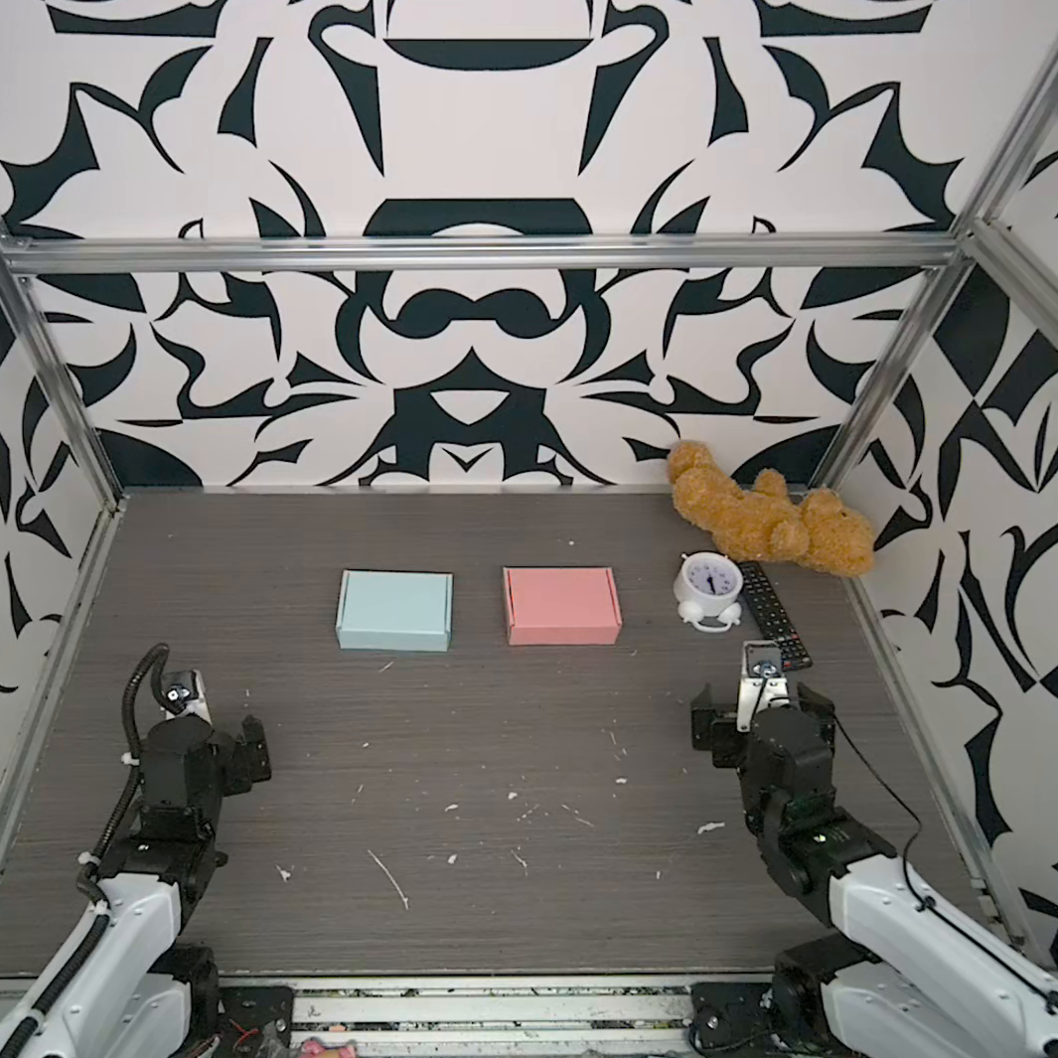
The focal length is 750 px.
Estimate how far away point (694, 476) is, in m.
1.052
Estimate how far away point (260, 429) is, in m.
1.193
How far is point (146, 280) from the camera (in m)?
0.996
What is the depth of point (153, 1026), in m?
0.594
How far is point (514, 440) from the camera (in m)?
1.222
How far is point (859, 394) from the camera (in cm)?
115.1
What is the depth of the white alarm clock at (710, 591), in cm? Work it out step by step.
Actual size ≈ 12.6 cm
Opposite edges: (710, 549), (710, 633)
Size in the image = 633 - 549 = 84 px
Distance from the camera = focal length · actual size / size in the image = 750 · 12.6 / 84 = 112.5 cm
